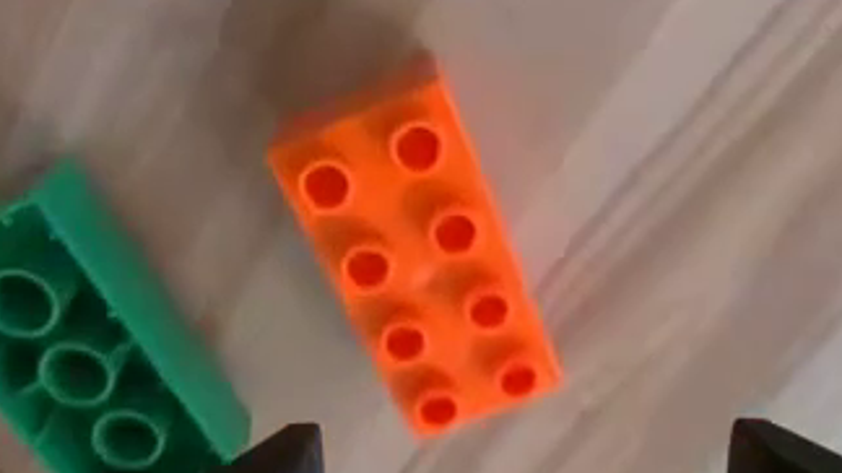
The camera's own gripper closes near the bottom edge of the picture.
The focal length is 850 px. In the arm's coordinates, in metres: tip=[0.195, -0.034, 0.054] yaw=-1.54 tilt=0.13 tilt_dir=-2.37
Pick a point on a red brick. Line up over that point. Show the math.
Red brick: at (417, 253)
Where the gripper would land: (495, 316)
Error right in the image ~ -0.013 m
Error up in the image ~ 0.011 m
Image right, in the arm's axes = (cos(yaw), sin(yaw)) = (cos(-1.54), sin(-1.54)) = (0.031, -1.000)
Image up, in the arm's axes = (-sin(yaw), cos(yaw)) = (1.000, 0.031)
Move = error right * image right + error up * image up = -0.013 * (0.031, -1.000) + 0.011 * (1.000, 0.031) = (0.011, 0.013) m
Target = tip + move = (0.195, -0.034) + (0.011, 0.013) = (0.206, -0.021) m
Length of the move = sqrt(0.011**2 + 0.013**2) = 0.017 m
Lined up before moving (within 0.02 m)? 0.017 < 0.02, so yes
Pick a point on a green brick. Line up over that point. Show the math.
Green brick: at (66, 349)
Where the gripper would land: (495, 316)
Error right in the image ~ -0.075 m
Error up in the image ~ -0.008 m
Image right, in the arm's axes = (cos(yaw), sin(yaw)) = (cos(-1.54), sin(-1.54)) = (0.031, -1.000)
Image up, in the arm's axes = (-sin(yaw), cos(yaw)) = (1.000, 0.031)
Move = error right * image right + error up * image up = -0.075 * (0.031, -1.000) + (-0.008) * (1.000, 0.031) = (-0.010, 0.075) m
Target = tip + move = (0.195, -0.034) + (-0.010, 0.075) = (0.185, 0.041) m
Length of the move = sqrt((-0.010)**2 + 0.075**2) = 0.076 m
Lined up before moving (within 0.02 m)? 0.076 >= 0.02, so no
